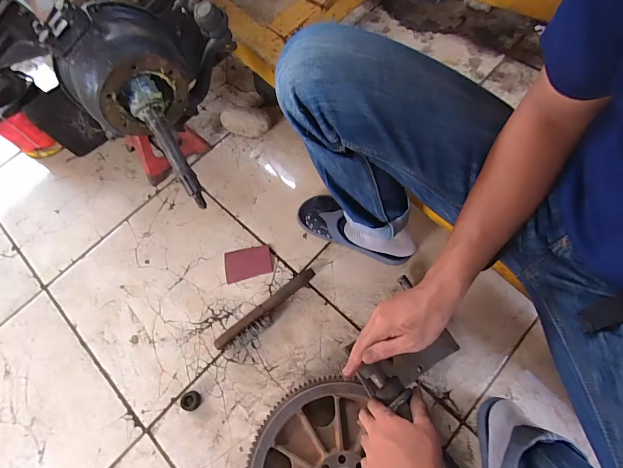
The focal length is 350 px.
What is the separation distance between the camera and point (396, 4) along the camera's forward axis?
41.68 inches

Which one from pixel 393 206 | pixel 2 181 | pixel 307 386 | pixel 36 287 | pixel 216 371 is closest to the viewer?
pixel 393 206

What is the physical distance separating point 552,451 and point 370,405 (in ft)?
0.732

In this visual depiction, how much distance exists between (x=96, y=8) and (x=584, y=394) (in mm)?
775

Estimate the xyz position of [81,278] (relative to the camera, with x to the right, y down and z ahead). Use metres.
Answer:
(-0.513, 0.100, 0.772)

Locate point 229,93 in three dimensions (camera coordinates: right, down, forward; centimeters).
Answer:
(-22.7, -38.6, 95.5)

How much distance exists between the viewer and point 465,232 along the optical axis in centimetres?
38.8

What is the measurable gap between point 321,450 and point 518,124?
1.802 ft

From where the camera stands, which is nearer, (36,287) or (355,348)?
(355,348)

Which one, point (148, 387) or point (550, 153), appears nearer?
point (550, 153)

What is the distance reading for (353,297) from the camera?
708 millimetres

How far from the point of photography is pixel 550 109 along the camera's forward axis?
34.5 centimetres

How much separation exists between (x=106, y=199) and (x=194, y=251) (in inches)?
10.94

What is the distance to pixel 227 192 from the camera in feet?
2.733

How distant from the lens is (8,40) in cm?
69.7

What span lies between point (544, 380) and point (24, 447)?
3.136 feet

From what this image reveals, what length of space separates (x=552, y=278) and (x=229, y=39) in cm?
60.4

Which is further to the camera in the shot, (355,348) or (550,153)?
(355,348)

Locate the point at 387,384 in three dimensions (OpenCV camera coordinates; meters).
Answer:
(0.092, 0.183, 0.422)

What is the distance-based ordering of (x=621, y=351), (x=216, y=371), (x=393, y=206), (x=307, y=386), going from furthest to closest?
(x=216, y=371), (x=307, y=386), (x=393, y=206), (x=621, y=351)

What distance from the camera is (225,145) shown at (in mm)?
888

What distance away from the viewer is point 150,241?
80.0cm

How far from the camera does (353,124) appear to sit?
1.244 feet
